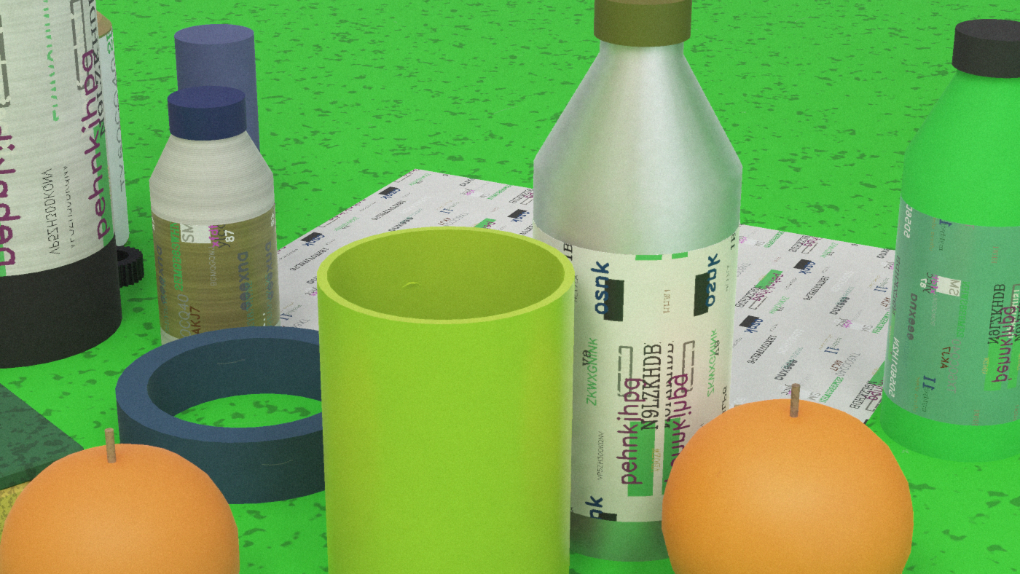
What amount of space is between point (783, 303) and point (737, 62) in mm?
391

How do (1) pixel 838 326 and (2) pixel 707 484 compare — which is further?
(1) pixel 838 326

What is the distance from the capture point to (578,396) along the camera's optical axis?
0.580m

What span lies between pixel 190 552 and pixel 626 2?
20.6 centimetres

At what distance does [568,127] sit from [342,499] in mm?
134

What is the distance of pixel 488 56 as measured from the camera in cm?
116.7

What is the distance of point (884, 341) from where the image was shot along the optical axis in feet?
2.493

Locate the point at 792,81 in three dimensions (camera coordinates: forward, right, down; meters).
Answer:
(1.117, 0.174, -0.127)

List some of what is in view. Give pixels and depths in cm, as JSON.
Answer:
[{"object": "bottle", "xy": [640, 269], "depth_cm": 55.7}]

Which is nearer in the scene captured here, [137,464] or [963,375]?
[137,464]

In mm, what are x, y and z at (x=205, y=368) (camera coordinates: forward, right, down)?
(699, -117, 31)

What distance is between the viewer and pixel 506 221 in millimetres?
889

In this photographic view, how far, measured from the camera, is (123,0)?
1.300 meters

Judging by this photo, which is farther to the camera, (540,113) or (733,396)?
(540,113)

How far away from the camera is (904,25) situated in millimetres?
1245

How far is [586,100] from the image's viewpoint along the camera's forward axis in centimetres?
56.0

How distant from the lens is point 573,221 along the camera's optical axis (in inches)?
22.03

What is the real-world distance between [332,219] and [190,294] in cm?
18.5
